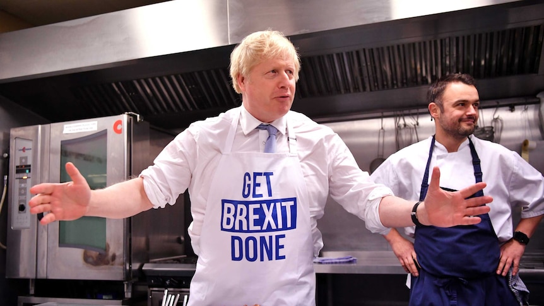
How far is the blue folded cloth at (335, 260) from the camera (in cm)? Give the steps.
Edge pixels: (313, 260), (357, 259)
Physical size ≈ 28.5 cm
Size in the image = √((357 − 313)² + (260 − 259)²) = 44 px
Focal length ≈ 430 px
Distance = focal length × physical size ÷ size in the image = 430 × 28.5 ÷ 44 = 278.5 cm
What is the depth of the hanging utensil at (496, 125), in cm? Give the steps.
Edge pixels: (495, 108), (499, 143)
Physical size ≈ 25.7 cm
Size in the image = √((499 − 495)² + (143 − 108)²) = 35 px
Distance = focal length × physical size ÷ size in the image = 430 × 25.7 ÷ 35 = 315.7 cm
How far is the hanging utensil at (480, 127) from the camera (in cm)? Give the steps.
Edge pixels: (481, 109), (481, 139)
Physical size ≈ 21.6 cm
Size in the image = 139 − 109 = 30 px
Distance = focal length × physical size ÷ size in the image = 430 × 21.6 ÷ 30 = 309.6 cm
